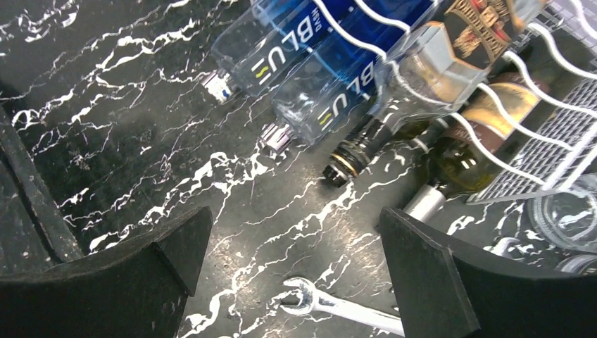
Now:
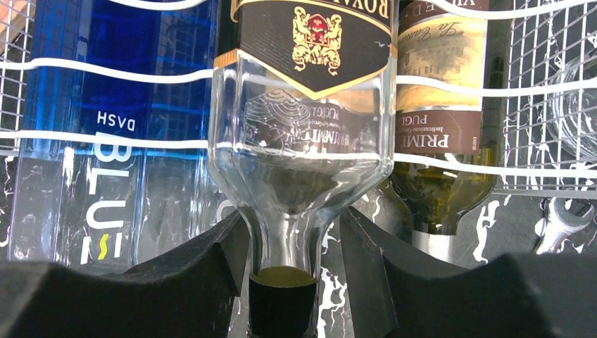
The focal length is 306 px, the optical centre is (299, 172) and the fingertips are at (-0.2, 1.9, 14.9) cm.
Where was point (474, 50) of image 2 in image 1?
[522, 110]
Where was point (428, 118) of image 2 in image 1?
[477, 126]
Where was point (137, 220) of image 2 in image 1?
[286, 76]
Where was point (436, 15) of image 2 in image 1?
[517, 83]
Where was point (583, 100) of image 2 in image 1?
[553, 203]
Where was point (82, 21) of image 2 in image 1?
out of view
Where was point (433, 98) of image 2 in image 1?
[486, 118]
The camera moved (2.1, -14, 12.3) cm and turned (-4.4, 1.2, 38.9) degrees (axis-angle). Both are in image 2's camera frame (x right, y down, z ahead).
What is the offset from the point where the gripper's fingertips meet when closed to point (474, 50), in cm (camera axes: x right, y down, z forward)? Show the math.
In image 1: (522, 110)
Lens distortion: small
Corrected for the turn = (522, 110) rotated by (4.4, -1.2, -38.9) degrees = (423, -41)
Disparity in y = -41 - 50 = -91 px
Pixels from centre = -41 - 172 = -213 px
Depth = (focal length * move down - pixels from centre * move ahead) / disparity = (306 * (-14) - (-213) * 12.3) / (-91) = (-4284 - (-2619.9)) / (-91) = -1664.1 / (-91) = 18.3 cm
Right of the camera = (x - centre x) * depth / focal length = (474 - 299) * 18.3 / 306 = 10.5 cm
Down from the camera = (y - centre y) * depth / focal length = (50 - 172) * 18.3 / 306 = -7.3 cm
From the fingertips = (right, down, depth) - fingertips = (10.5, -7.3, 18.3) - (-0.2, 1.9, 14.9) = (10.7, -9.2, 3.4) cm
Between the fingers? no
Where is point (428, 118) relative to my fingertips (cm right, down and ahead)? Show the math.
In image 1: (477, 126)
Lens distortion: small
Corrected for the turn = (477, 126) rotated by (4.4, -1.2, -38.9) degrees = (397, 2)
Disparity in y = 2 - 118 = -116 px
Pixels from centre = 2 - 172 = -170 px
Depth = (focal length * move down - pixels from centre * move ahead) / disparity = (306 * (-14) - (-170) * 12.3) / (-116) = (-4284 - (-2091)) / (-116) = -2193 / (-116) = 18.9 cm
Right of the camera = (x - centre x) * depth / focal length = (428 - 299) * 18.9 / 306 = 8.0 cm
Down from the camera = (y - centre y) * depth / focal length = (118 - 172) * 18.9 / 306 = -3.3 cm
From the fingertips = (right, down, depth) - fingertips = (8.0, -3.3, 18.9) - (-0.2, 1.9, 14.9) = (8.2, -5.2, 4.0) cm
Between the fingers? no
